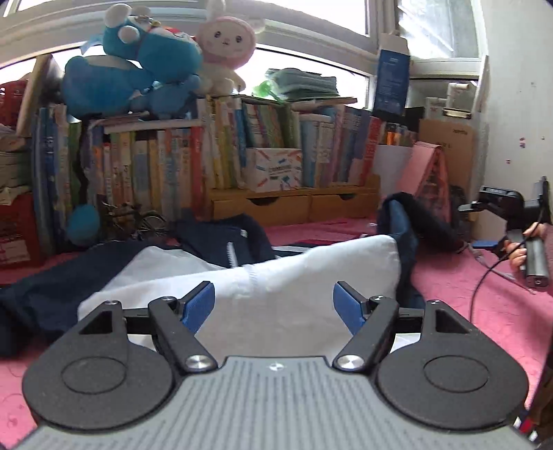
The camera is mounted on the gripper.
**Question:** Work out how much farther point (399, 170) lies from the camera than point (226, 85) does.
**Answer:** 13.6 centimeters

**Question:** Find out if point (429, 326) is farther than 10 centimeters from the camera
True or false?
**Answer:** False

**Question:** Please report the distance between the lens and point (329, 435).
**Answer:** 3.7 centimeters

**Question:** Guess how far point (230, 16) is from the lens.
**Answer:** 45.9 centimeters

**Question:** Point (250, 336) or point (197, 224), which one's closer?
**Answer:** Point (250, 336)

